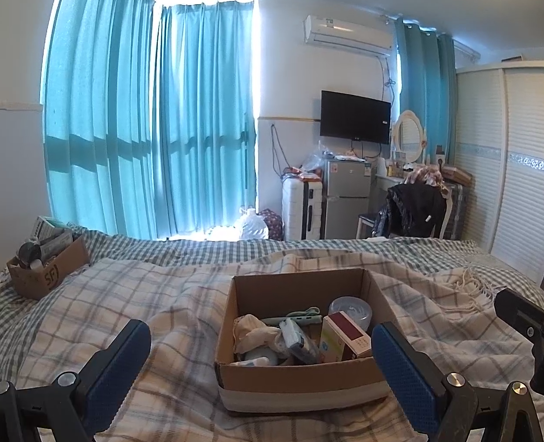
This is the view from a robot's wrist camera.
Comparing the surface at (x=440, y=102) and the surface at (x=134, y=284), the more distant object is the surface at (x=440, y=102).
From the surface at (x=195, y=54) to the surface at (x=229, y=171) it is 1.22 m.
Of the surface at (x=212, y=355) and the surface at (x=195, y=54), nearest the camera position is the surface at (x=212, y=355).
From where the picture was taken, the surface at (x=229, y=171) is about 2.51 m away.
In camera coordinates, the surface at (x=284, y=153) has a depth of 2.41 m.
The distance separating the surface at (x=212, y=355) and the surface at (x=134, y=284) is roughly 0.26 m.
